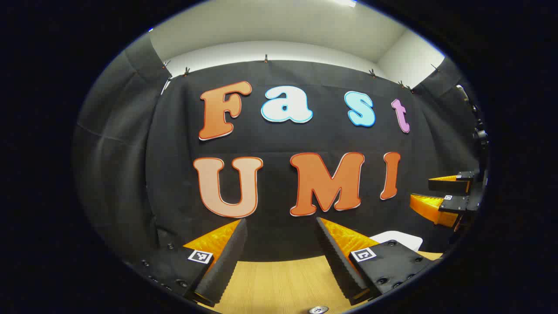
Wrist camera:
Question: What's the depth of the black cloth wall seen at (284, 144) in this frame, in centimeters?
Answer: Depth: 57.1 cm.

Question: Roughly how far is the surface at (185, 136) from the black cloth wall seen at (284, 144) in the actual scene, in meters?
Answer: They're about 0.481 m apart.

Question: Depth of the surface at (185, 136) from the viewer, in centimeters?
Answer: Estimated at 56.2 cm.

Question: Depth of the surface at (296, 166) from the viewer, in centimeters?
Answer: Approximately 55.9 cm.

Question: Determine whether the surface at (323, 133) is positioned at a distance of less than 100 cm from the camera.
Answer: Yep

